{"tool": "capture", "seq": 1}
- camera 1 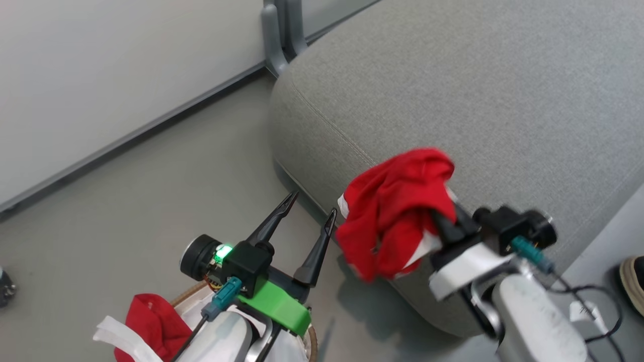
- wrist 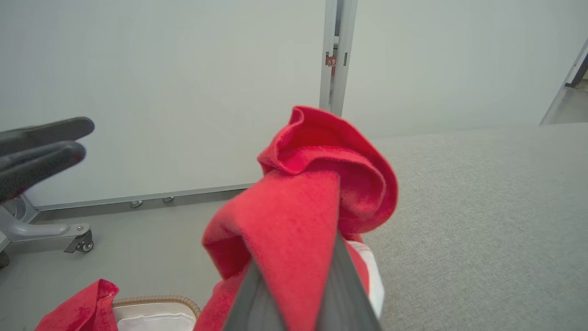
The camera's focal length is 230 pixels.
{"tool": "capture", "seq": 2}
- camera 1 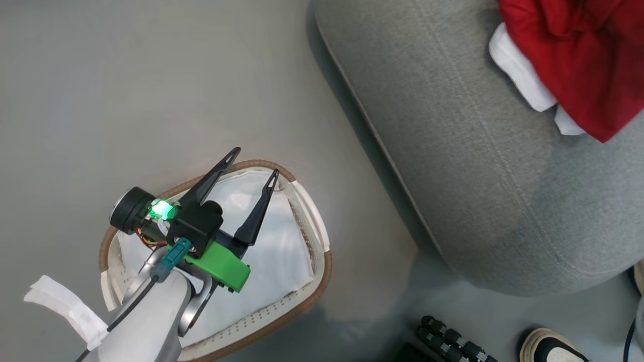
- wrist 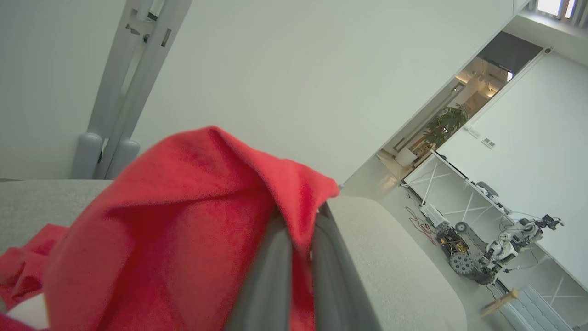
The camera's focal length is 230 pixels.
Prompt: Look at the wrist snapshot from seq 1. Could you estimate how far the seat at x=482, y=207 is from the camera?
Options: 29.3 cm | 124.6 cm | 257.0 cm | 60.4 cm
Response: 29.3 cm

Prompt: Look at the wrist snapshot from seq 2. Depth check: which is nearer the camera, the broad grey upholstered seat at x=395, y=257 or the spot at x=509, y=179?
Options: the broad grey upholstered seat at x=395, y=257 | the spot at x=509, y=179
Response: the broad grey upholstered seat at x=395, y=257

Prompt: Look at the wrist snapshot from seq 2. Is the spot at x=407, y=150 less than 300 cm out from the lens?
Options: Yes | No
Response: No

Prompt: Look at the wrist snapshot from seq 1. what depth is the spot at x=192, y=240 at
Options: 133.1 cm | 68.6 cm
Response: 68.6 cm

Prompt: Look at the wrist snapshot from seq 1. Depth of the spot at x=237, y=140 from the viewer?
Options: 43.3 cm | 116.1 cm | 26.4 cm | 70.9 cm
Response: 70.9 cm

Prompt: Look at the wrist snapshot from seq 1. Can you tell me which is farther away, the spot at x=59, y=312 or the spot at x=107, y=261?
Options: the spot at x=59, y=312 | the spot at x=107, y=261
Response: the spot at x=107, y=261

